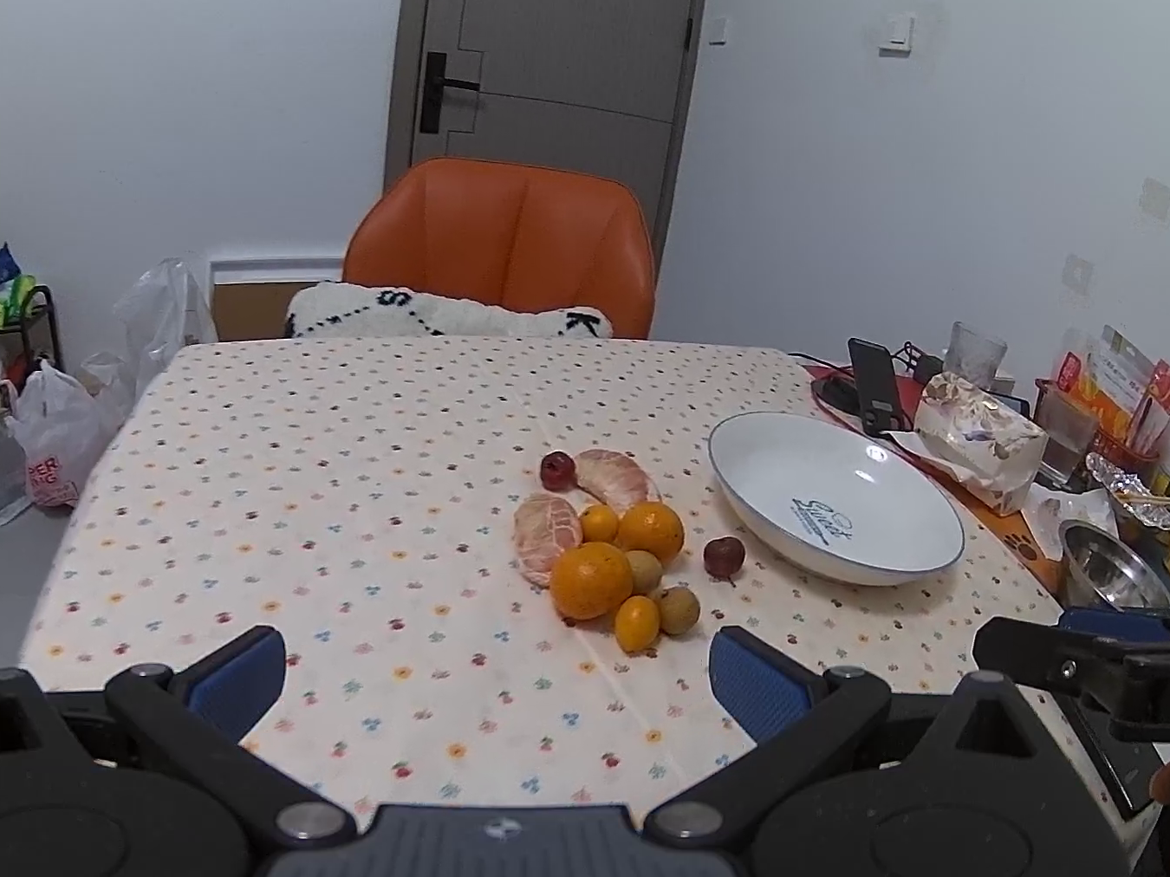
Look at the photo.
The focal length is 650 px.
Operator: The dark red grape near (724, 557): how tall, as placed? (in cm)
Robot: Its top is 2.0cm up.
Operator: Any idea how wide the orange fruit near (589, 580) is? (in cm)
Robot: 4.2cm
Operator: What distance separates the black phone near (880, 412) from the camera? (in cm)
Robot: I'd estimate 59.7cm.
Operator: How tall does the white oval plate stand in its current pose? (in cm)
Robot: Its top is 3.8cm up.
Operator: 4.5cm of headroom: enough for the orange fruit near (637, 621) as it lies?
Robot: yes
